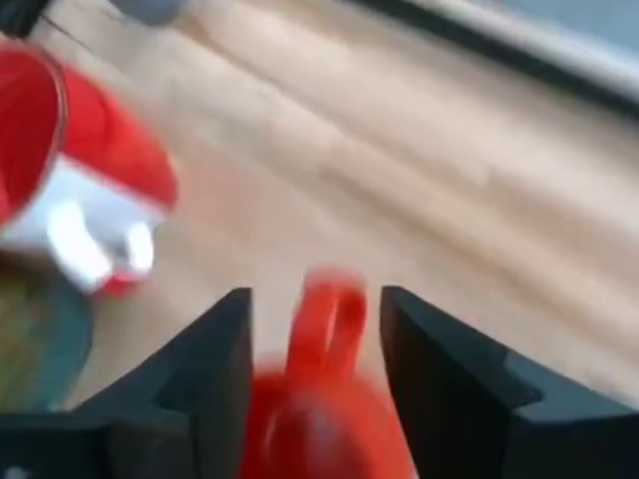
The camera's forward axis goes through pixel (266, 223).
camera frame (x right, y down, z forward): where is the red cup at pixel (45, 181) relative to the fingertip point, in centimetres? (-9.7, -3.4, 8.0)
